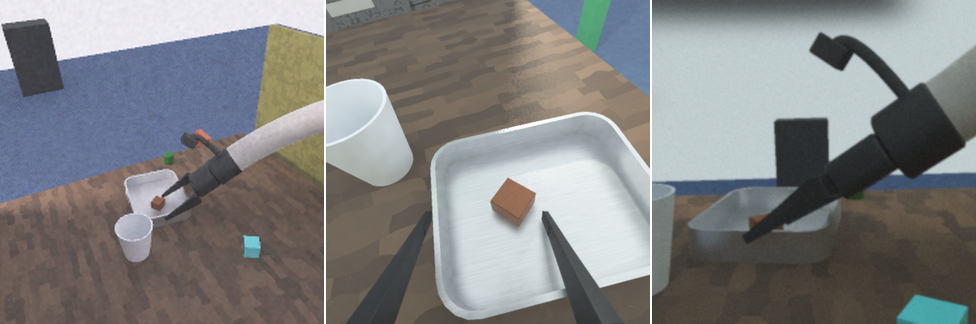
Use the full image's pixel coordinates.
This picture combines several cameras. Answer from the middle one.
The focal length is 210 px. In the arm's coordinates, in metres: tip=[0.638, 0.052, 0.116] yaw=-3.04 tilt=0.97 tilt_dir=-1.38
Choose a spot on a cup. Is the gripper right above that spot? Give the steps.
Cup: pixel (341, 117)
Going straight down, the gripper lands at: (489, 220)
Gap right in the picture ≈ -0.151 m
Gap up in the picture ≈ 0.099 m
Picture right, in the arm's axes = (cos(yaw), sin(yaw)) = (cos(-3.04), sin(-3.04)) = (-0.995, -0.101)
Picture up, in the arm's axes = (-sin(yaw), cos(yaw)) = (0.101, -0.995)
Move = gap right * picture right + gap up * picture up = -0.151 * (-0.995, -0.101) + 0.099 * (0.101, -0.995) = (0.160, -0.083) m
Target = tip + move = (0.638, 0.052) + (0.160, -0.083) = (0.798, -0.031) m
Length of the move = sqrt(0.160^2 + (-0.083)^2) = 0.180 m
Lined up (within 0.02 m)? 0.180 >= 0.02, so no
